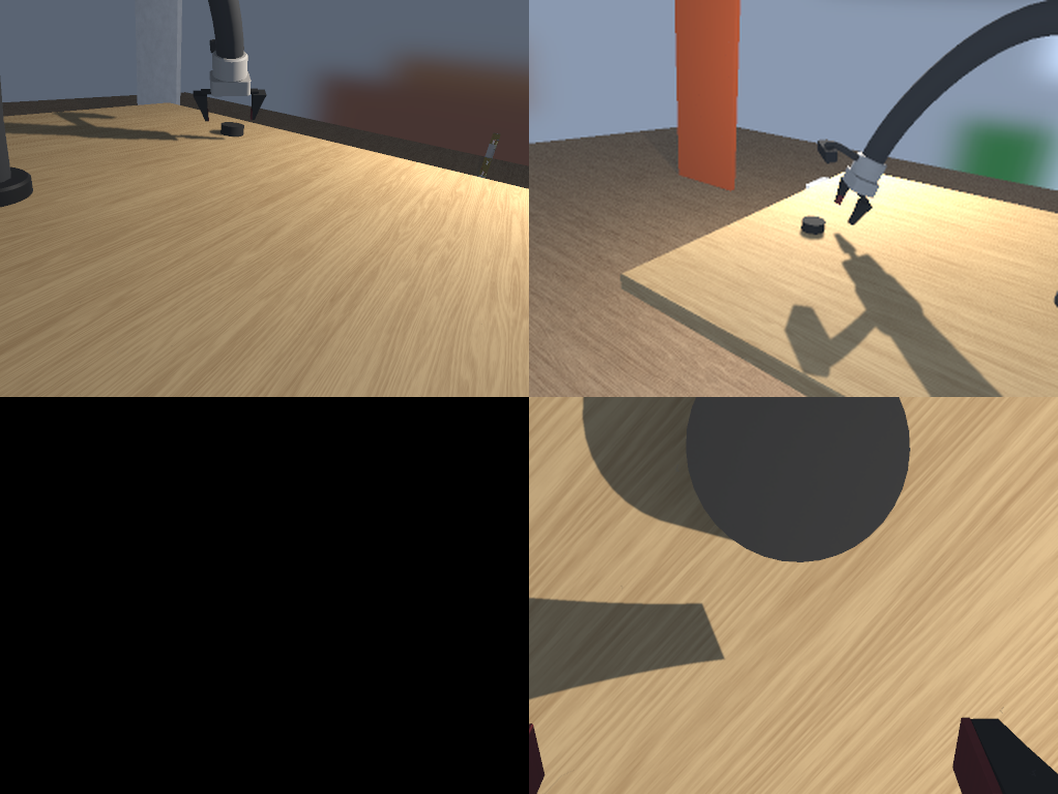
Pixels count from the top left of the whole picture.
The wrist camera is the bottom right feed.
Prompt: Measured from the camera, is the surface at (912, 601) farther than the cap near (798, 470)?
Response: Yes

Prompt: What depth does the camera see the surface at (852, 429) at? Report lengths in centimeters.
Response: Depth: 14.6 centimeters.

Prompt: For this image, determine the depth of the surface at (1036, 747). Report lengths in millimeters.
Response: Maybe 191 millimeters.

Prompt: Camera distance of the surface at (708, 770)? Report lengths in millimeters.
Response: That's 178 millimeters.

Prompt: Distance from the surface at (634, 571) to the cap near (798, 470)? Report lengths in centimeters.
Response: Roughly 5.2 centimeters in a straight line.

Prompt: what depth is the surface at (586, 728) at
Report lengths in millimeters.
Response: Around 171 millimeters.

